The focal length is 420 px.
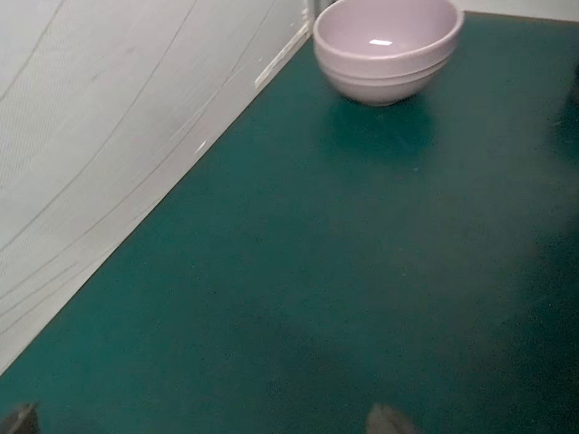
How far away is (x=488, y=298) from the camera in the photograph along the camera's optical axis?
272mm

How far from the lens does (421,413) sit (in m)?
0.23

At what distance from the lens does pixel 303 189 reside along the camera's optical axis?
13.77 inches

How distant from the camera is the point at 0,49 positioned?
22.8 centimetres

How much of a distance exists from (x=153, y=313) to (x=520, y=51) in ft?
1.31

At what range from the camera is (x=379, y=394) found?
9.46 inches

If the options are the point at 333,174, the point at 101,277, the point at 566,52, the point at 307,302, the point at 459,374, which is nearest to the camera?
the point at 459,374

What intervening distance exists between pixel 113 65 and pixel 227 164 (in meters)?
0.13

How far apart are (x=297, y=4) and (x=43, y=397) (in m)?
0.46

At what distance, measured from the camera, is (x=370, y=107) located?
407 mm

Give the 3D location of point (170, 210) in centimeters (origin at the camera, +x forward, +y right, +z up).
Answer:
(35.5, -10.7, 0.5)

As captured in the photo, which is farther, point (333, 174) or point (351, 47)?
point (351, 47)

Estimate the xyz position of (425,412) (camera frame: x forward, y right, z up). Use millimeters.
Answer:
(233, 66, -93)

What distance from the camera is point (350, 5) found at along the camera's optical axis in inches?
16.90

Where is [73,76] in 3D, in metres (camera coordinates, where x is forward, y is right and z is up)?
(0.280, -0.160, 0.098)

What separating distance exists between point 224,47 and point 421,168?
22.2 centimetres

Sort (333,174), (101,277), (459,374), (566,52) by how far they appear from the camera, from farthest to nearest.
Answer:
(566,52)
(333,174)
(101,277)
(459,374)

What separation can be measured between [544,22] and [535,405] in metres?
0.37

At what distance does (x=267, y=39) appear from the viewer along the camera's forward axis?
477mm

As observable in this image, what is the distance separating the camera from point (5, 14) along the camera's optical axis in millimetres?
225

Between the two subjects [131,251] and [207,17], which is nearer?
[131,251]

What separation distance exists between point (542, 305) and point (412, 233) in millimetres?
79

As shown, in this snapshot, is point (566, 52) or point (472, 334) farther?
point (566, 52)
